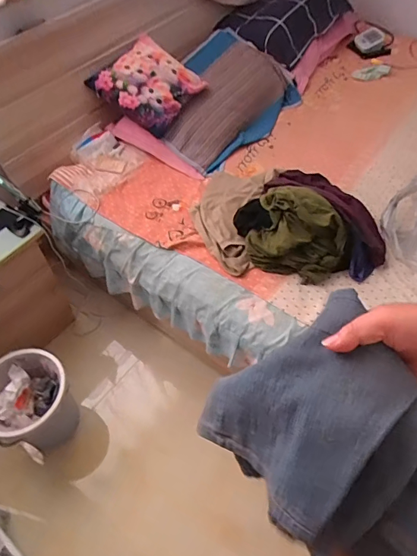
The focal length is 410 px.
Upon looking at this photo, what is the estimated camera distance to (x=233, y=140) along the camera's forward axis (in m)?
1.466

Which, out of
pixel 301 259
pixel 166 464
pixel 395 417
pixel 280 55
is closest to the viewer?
pixel 395 417

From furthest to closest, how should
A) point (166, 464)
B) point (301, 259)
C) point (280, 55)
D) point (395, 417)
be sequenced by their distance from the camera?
point (280, 55), point (166, 464), point (301, 259), point (395, 417)

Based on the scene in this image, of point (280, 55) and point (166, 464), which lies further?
point (280, 55)

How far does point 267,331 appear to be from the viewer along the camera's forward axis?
1.064m

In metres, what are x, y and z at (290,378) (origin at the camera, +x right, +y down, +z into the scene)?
(0.081, 0.099, 0.405)

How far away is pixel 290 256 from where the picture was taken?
1.136m

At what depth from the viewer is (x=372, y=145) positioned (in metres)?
1.415

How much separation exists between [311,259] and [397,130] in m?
0.692

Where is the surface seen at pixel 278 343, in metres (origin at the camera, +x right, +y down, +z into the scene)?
(0.178, 0.166, 1.035)

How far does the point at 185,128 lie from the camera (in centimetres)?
139.8

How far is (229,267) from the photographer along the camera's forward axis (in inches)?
45.94

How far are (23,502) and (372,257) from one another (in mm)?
1334

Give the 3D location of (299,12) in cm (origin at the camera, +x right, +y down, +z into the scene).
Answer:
(33.2, -96.7, 149.2)

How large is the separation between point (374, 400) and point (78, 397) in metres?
1.886

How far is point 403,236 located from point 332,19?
966 millimetres

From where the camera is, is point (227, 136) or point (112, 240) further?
point (227, 136)

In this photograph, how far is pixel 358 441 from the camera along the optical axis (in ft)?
1.131

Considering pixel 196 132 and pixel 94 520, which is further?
pixel 196 132

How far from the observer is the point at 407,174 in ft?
4.382

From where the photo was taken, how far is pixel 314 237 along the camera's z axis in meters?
1.123

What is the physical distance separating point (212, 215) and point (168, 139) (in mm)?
332

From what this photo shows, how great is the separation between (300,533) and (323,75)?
1.640 meters
